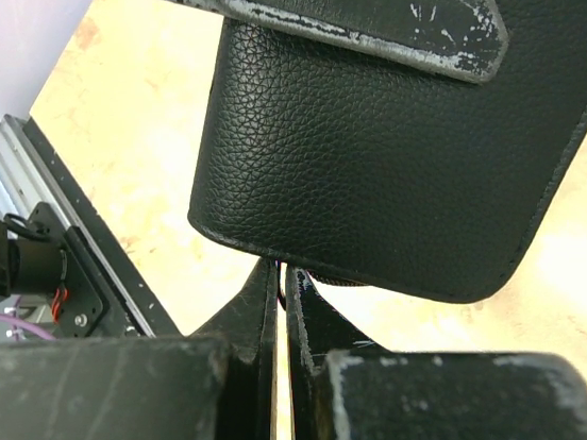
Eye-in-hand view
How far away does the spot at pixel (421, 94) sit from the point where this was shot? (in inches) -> about 4.3 inches
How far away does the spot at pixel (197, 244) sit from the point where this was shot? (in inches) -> about 16.4 inches
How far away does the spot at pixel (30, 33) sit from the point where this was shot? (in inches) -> about 22.8 inches
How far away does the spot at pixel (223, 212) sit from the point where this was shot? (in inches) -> about 4.9 inches
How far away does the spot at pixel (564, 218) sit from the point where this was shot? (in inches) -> about 10.6 inches
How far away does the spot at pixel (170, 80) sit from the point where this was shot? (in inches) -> about 18.6 inches
